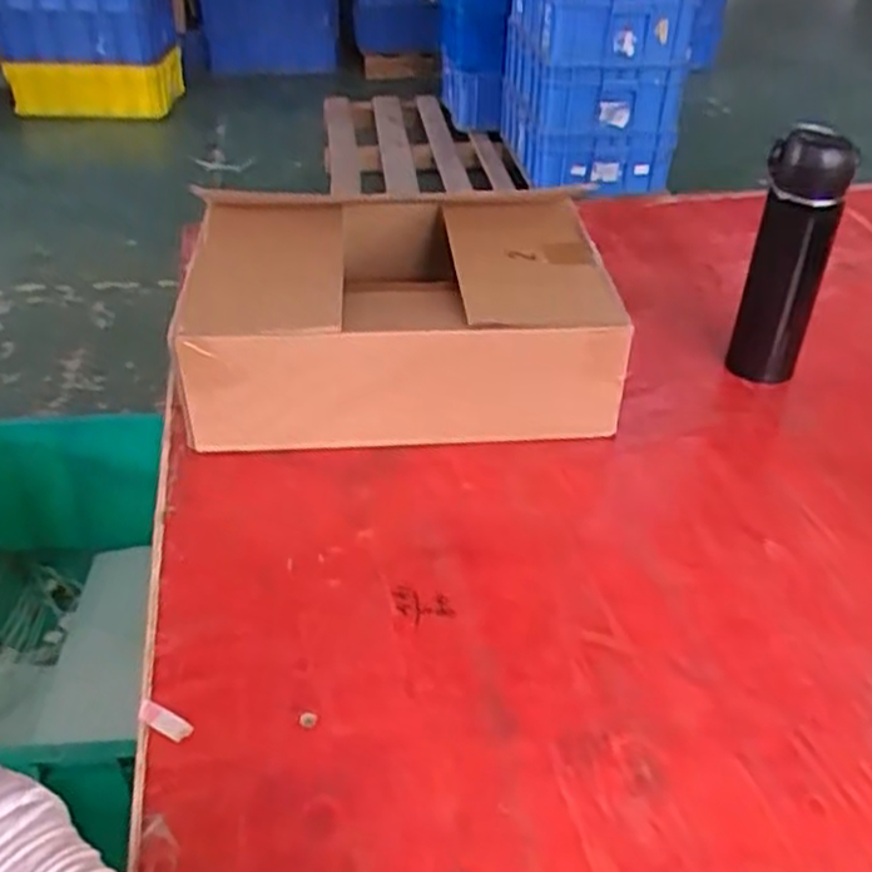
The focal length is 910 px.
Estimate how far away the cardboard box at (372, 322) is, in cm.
79.4
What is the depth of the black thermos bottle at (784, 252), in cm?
76.6
